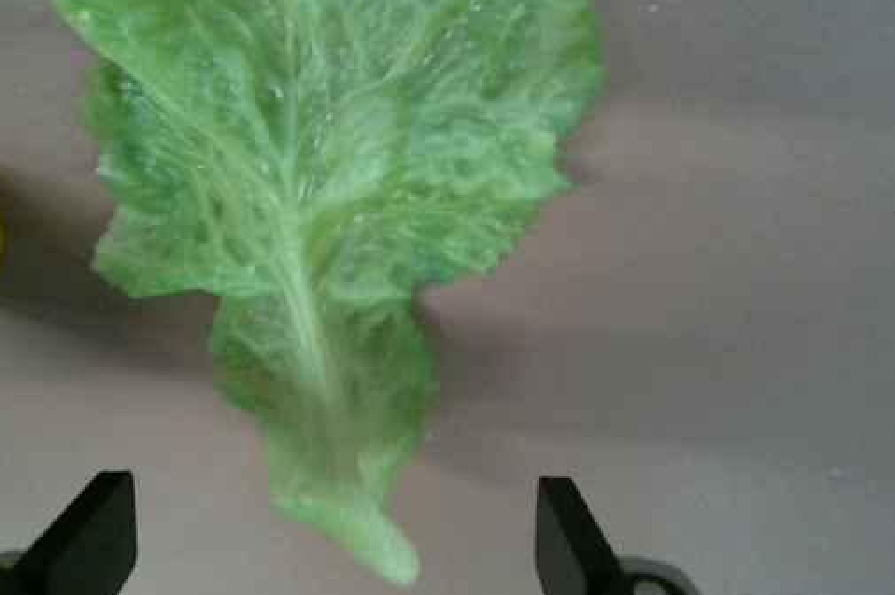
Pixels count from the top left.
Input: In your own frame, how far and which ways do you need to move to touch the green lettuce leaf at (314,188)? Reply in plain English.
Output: Go 0.2 inches left, 2.9 inches up and 0.3 inches back.
